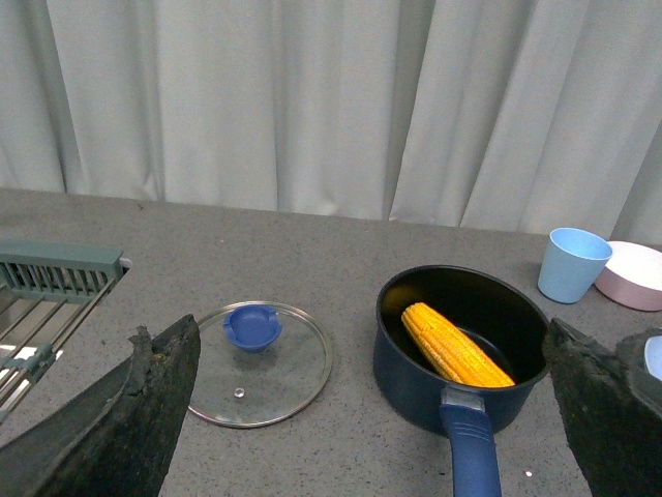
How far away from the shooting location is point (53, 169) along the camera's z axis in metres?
0.734

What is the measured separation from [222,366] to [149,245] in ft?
0.918

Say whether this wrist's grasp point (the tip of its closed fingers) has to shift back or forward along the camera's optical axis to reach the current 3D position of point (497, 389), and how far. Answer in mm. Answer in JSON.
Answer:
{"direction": "forward", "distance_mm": 224}

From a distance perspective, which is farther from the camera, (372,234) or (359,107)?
(372,234)

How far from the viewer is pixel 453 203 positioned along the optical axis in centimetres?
70.7

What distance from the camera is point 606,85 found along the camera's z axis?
582 mm

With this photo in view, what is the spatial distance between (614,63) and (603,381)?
2.176 feet

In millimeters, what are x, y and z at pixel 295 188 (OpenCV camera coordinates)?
(-62, -115, 719)

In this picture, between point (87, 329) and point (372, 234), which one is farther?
point (372, 234)

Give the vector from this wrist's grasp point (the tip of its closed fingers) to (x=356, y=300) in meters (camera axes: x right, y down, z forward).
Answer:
(0.023, 0.041, 0.443)

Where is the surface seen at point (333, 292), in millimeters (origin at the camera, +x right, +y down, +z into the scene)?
(4, 50, 554)

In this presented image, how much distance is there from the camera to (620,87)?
0.582 metres

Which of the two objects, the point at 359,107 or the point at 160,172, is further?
the point at 160,172

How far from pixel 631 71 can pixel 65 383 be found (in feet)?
2.637

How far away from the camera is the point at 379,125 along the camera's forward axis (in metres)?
0.628

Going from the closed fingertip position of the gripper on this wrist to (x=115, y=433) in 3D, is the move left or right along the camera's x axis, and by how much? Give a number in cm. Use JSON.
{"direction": "left", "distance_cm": 4.5}

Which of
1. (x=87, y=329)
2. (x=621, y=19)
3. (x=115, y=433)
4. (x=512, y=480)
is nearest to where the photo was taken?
(x=115, y=433)

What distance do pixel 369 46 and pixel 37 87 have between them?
21.00 inches

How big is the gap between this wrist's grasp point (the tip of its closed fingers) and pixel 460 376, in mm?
311

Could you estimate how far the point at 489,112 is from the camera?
621 mm

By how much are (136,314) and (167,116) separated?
0.332 meters

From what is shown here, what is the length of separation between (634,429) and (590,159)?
690 millimetres

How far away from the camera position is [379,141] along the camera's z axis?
2.106 feet

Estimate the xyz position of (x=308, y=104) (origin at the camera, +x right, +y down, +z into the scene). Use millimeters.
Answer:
(-34, -232, 633)

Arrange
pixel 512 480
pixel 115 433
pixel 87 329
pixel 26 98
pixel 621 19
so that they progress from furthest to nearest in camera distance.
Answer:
pixel 26 98 → pixel 621 19 → pixel 87 329 → pixel 512 480 → pixel 115 433

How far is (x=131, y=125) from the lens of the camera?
0.674 metres

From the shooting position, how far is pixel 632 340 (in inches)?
20.18
